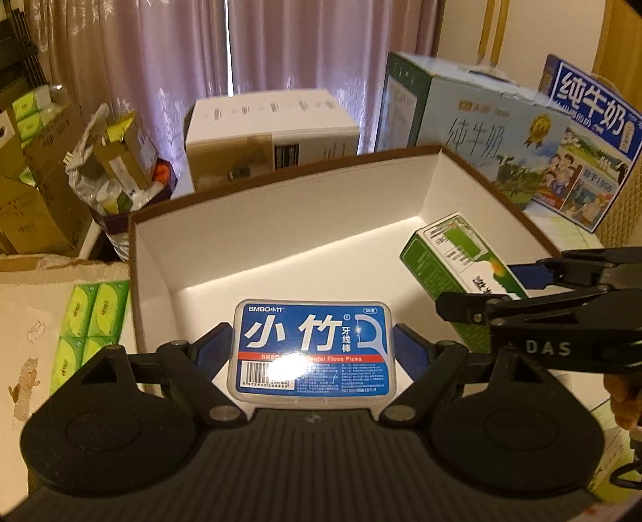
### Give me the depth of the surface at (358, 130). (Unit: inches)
About 11.7 in

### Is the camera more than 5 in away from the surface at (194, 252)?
Yep

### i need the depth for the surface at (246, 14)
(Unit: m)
About 0.864 m

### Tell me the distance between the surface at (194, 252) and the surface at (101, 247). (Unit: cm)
About 82.8 cm

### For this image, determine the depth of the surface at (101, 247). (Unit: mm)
About 837 mm

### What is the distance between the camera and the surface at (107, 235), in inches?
About 31.3 in

